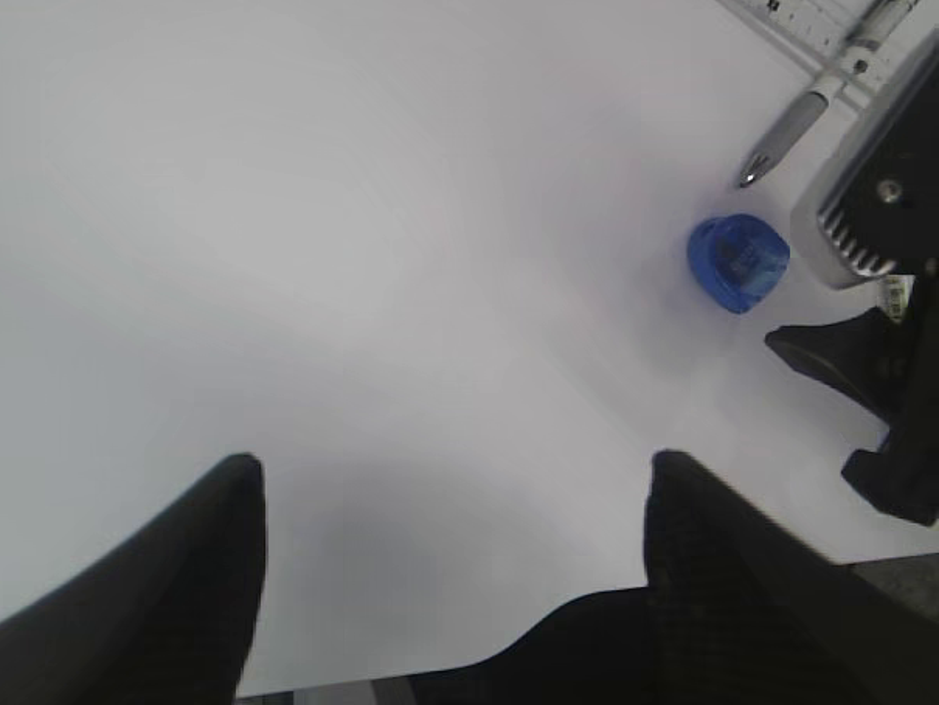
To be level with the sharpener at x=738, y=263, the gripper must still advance 20.5 centimetres.
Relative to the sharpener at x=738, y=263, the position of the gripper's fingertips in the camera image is lower.
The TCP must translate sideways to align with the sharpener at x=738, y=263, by 12.0 centimetres right.
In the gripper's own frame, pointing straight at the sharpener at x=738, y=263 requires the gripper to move down.
